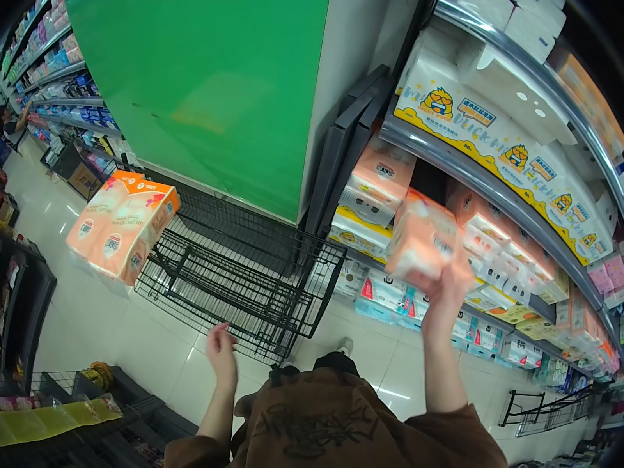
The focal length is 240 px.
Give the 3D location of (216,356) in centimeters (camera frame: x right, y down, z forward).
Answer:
(-19.4, 24.7, 41.2)

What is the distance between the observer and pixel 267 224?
0.855 meters

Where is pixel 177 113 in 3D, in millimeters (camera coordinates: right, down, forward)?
(-576, -544, 837)

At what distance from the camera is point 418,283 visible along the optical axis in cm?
37.6

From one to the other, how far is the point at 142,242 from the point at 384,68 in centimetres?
93.6

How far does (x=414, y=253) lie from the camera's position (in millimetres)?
354

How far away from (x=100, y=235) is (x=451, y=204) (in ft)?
3.519

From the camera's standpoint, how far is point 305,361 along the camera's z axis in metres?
1.366

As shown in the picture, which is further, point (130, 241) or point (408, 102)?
point (130, 241)

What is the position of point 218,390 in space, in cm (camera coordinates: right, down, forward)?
(-18.6, 31.0, 37.7)

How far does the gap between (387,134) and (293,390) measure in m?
0.570

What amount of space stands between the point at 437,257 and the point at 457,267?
0.046 m

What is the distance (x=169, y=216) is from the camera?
25.54 inches

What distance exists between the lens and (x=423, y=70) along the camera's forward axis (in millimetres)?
315

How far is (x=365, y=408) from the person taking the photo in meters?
0.305

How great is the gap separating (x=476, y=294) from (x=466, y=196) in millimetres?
525

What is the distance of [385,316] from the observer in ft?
4.344

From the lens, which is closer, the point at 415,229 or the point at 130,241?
the point at 415,229

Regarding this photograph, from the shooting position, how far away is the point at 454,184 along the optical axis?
2.337 ft

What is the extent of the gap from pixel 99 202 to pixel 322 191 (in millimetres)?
725
